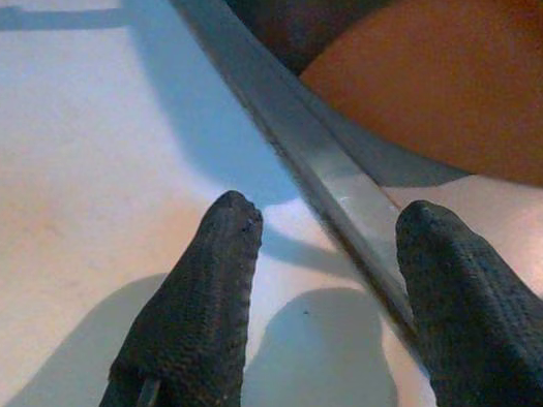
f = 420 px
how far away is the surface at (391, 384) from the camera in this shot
Roughly 0.100 metres.
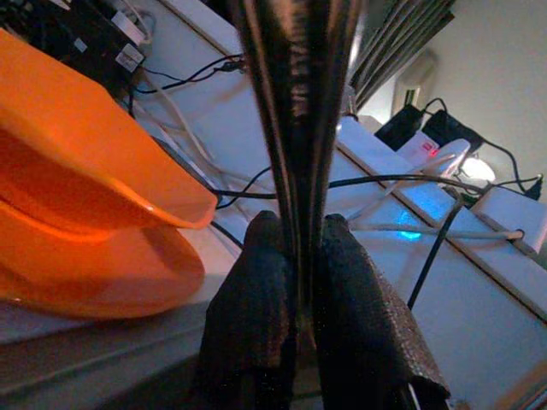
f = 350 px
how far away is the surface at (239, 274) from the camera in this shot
Roughly 0.068 metres.
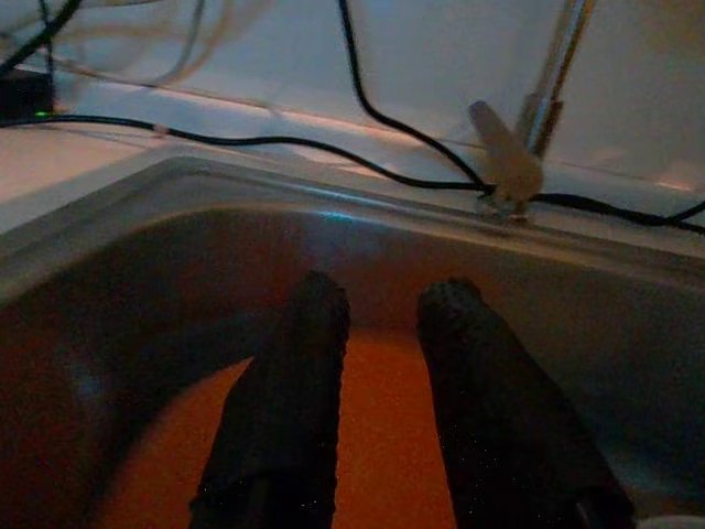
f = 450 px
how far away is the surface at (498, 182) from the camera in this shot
Roughly 0.298 metres.
